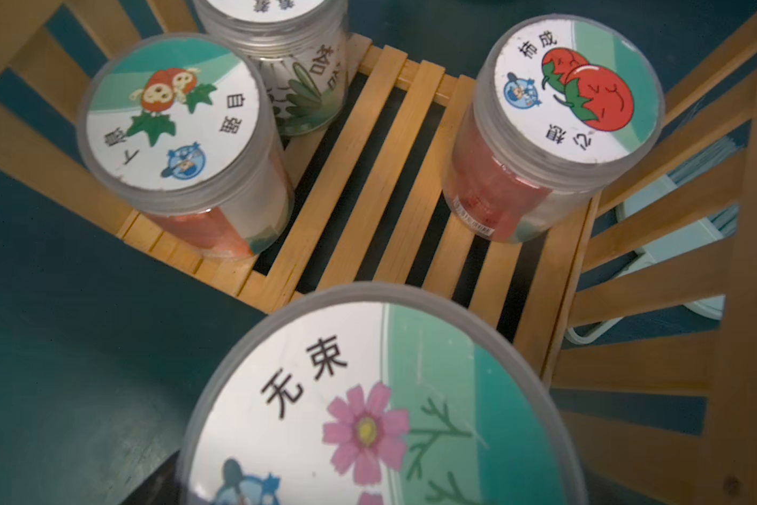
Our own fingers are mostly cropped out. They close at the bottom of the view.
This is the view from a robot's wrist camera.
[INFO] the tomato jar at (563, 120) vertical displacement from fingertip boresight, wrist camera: up: 2.8 inches
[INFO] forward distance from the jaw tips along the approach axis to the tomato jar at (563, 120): 4.4 inches
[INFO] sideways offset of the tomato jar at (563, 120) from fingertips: right: 3.7 inches
